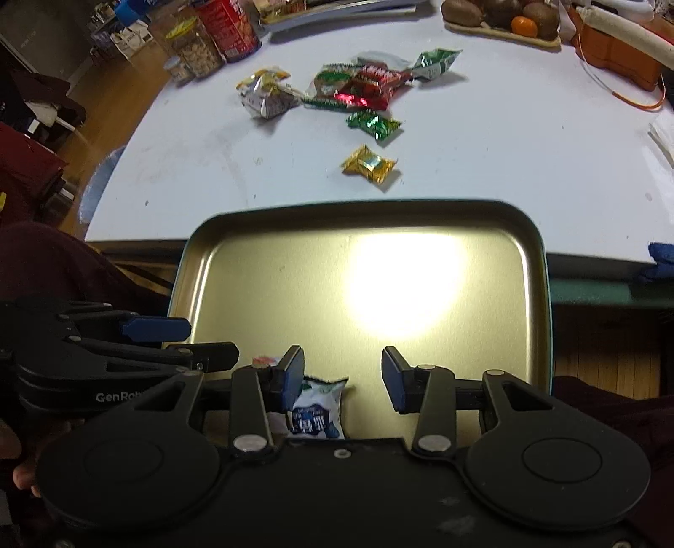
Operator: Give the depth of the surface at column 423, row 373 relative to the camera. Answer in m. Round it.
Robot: 0.10 m
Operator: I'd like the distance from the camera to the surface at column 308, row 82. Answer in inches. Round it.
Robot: 15 in
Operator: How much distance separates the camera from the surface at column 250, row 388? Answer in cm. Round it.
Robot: 8 cm
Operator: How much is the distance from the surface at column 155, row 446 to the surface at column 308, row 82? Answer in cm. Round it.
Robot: 44 cm
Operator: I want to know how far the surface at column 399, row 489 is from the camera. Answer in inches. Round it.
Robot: 2 in
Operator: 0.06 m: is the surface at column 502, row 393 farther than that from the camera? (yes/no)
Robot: yes
